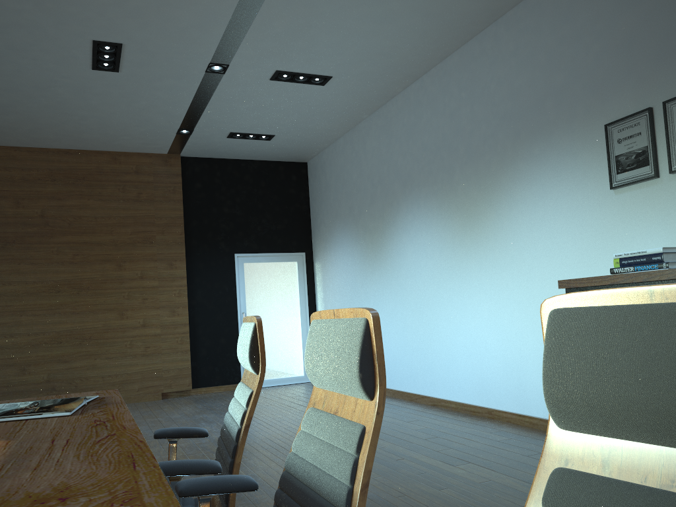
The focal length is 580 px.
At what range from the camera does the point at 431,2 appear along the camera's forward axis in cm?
501

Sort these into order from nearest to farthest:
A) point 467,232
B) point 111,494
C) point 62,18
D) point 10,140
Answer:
point 111,494 → point 62,18 → point 467,232 → point 10,140

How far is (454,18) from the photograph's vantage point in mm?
5309

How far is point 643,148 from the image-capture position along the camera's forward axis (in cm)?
402

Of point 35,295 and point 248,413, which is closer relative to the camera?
point 248,413

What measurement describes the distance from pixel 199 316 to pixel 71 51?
4.52 metres

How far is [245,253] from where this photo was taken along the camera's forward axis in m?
9.42

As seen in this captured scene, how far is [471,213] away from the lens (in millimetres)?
5860

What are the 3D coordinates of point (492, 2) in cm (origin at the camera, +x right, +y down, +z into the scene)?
(134, -241, 507)

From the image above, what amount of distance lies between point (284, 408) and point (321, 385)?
5710mm

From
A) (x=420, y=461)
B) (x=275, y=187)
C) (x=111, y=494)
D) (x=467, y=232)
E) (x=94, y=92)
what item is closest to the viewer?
(x=111, y=494)

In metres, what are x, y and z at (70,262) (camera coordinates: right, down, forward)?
(-3.80, -0.26, 8.32)

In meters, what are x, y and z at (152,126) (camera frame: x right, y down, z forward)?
(-2.44, -2.02, 7.68)

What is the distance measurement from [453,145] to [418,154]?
690 millimetres

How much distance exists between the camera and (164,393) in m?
8.75

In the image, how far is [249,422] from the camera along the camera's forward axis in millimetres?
1979

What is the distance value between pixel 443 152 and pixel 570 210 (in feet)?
6.32

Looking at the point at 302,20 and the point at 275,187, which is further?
the point at 275,187

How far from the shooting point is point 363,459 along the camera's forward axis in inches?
48.9

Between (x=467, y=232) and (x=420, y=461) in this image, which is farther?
(x=467, y=232)

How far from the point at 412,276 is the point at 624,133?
3.18 meters

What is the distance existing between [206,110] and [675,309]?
7140mm

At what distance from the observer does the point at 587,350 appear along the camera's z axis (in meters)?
0.83
